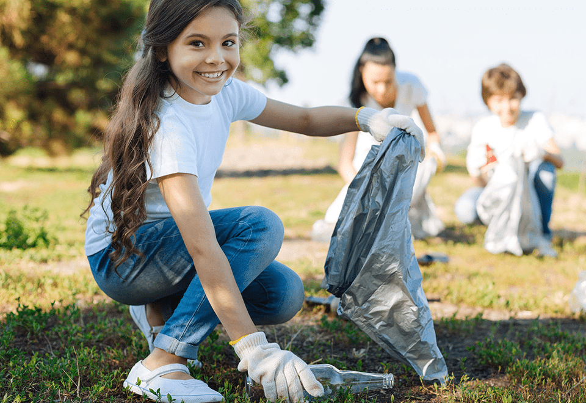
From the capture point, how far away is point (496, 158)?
14.0 feet

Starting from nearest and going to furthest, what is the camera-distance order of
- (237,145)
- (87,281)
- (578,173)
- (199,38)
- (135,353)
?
1. (199,38)
2. (135,353)
3. (87,281)
4. (578,173)
5. (237,145)

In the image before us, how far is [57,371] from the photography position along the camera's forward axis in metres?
1.80

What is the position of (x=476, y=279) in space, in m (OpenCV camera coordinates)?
(1.14, 0.48, 3.30)

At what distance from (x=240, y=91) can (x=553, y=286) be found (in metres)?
2.46

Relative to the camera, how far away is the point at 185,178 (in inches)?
61.4

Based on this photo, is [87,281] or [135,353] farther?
[87,281]

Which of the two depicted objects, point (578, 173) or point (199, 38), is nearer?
point (199, 38)

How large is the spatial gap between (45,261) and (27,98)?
716 cm

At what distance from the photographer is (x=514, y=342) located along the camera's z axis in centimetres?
230

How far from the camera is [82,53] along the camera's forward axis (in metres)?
9.92

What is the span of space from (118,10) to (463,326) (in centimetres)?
919

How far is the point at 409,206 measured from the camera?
1859 millimetres

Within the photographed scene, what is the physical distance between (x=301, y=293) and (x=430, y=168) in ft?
7.98

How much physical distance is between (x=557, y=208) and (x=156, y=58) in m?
6.55

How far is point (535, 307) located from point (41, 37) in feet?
30.5

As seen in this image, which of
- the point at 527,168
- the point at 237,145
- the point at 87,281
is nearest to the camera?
the point at 87,281

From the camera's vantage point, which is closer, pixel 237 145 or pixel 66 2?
pixel 66 2

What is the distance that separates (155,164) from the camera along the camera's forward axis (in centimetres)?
158

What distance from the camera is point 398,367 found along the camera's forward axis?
2.05 meters

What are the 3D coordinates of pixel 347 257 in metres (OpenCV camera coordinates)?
(0.19, 0.20, 1.91)

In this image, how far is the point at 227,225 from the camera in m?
1.84

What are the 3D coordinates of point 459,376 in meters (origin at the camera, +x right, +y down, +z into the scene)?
(0.63, 0.66, 2.00)
